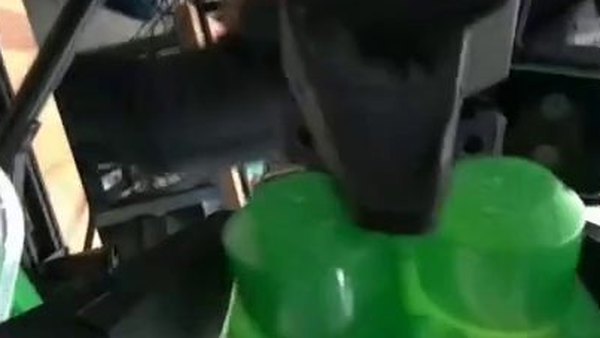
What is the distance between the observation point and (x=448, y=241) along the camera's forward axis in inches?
2.83

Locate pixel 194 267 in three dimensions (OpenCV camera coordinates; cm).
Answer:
(-1.8, 1.7, 8.5)

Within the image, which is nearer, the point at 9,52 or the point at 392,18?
the point at 392,18

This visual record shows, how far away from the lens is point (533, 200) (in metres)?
0.074

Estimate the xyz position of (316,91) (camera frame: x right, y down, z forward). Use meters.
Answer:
(0.003, -0.014, 0.085)

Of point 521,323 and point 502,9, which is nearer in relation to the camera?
point 521,323

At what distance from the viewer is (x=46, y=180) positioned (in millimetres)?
544

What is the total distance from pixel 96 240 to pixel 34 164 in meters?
0.148

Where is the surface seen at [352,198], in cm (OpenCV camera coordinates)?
(0.8, 0.5, 7.5)

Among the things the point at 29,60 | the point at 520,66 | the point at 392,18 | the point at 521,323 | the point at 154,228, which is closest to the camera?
the point at 521,323

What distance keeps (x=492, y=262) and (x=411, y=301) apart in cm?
1.4

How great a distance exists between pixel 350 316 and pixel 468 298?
0.018 metres

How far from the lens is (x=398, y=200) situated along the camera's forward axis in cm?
7.1

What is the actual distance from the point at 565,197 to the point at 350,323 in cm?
4.0

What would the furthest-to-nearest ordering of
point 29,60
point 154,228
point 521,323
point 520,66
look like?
point 29,60 → point 154,228 → point 520,66 → point 521,323

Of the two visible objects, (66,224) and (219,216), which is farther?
(66,224)

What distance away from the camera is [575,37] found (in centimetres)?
19.1

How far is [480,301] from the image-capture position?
7.2cm

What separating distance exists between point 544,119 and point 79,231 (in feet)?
1.845

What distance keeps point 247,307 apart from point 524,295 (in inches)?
1.70

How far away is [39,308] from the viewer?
6.6 cm

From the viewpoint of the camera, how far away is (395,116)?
0.076 metres

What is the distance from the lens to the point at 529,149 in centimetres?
16.2
